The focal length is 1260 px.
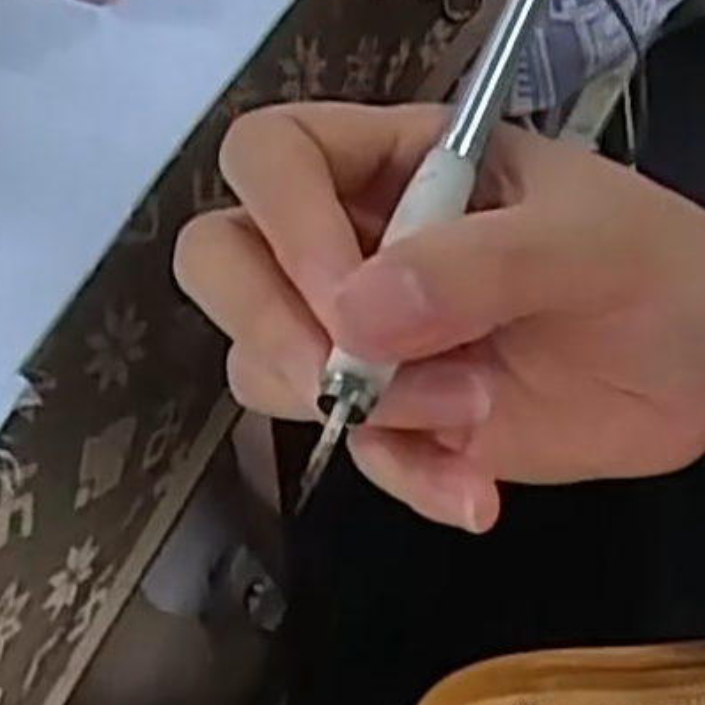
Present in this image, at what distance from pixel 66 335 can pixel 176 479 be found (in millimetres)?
113

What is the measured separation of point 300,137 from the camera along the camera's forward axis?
0.233 m

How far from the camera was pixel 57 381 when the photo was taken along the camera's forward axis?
311 millimetres

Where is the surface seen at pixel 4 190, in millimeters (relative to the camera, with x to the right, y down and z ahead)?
(-88, -42, 323)

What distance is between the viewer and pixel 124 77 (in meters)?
0.335

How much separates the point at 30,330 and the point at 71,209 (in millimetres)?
33

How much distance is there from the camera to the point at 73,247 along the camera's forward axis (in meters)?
0.313

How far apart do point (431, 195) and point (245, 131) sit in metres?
0.038

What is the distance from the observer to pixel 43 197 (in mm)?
322

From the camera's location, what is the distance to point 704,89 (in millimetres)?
1083

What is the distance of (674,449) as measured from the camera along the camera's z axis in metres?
0.274

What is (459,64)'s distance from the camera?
1.557ft

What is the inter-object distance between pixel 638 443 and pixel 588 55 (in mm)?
390

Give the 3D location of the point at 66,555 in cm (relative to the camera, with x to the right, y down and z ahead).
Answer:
(-7.5, 5.2, 34.3)

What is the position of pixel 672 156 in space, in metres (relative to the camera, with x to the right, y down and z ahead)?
(0.274, -0.168, 1.060)

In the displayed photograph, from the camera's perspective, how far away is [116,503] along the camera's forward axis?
0.356 m

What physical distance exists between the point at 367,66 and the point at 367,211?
142 millimetres

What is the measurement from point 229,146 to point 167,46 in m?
0.111
